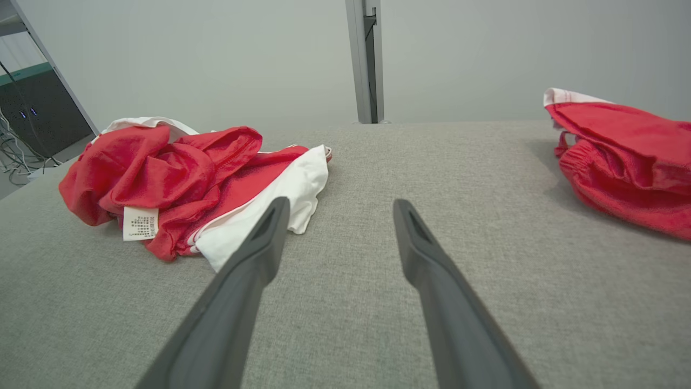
Q: How far back is point (102, 74) relative to the red garment located at (621, 157), as seen by the camera? In m, please.
A: 0.621 m
Q: Which of point (358, 284) or point (213, 217) is the shorter distance from the camera?
A: point (358, 284)
Q: Tell me if point (559, 342) is farther away than point (153, 245). Write 1 for yes and 0 for no.
A: 0
Q: Which one's nearer, point (201, 243) or point (93, 239)?
A: point (201, 243)
Q: Now find how far the red garment located at (621, 157) is from point (102, 74). In m, please.
A: 1.189 m
Q: distance from point (213, 217) to point (358, 284)? In m, please.
A: 0.146 m
